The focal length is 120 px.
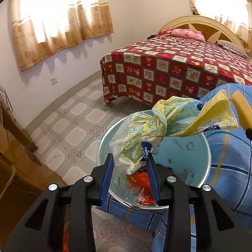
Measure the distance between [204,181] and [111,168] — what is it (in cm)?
15.9

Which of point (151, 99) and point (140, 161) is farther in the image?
point (151, 99)

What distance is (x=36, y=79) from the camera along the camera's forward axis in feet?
3.40

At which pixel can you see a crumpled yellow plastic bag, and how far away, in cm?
(170, 124), 10.8 cm

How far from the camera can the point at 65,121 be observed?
1.24m

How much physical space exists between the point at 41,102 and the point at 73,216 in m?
1.61

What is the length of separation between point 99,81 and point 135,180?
5.621ft

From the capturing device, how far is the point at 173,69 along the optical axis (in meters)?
0.63

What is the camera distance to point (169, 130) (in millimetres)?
108

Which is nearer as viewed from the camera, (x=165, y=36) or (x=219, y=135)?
(x=219, y=135)

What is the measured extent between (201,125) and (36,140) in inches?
58.59

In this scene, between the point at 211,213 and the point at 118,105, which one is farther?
the point at 118,105

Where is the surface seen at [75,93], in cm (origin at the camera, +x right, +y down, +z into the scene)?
(-75.3, -46.9, 160.8)

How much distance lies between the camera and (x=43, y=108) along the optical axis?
126.8cm

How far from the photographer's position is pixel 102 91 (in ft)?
5.03

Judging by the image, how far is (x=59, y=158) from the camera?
2.989 ft

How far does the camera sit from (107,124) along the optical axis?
3.660ft

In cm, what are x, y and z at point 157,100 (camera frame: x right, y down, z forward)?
(24.0, -19.2, 87.6)
